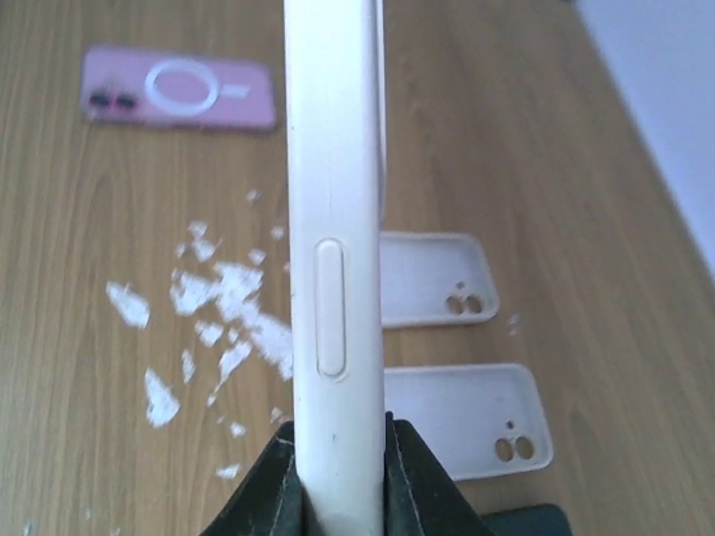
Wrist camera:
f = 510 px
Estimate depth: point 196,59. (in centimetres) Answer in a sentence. The depth is 44.0 cm.
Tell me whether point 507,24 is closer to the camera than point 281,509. No
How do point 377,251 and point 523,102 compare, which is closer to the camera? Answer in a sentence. Point 377,251 sits closer.
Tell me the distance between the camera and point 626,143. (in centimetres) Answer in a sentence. It's about 58.8 cm away.
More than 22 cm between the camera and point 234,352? Yes
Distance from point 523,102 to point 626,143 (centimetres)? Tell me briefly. ~13.4 cm
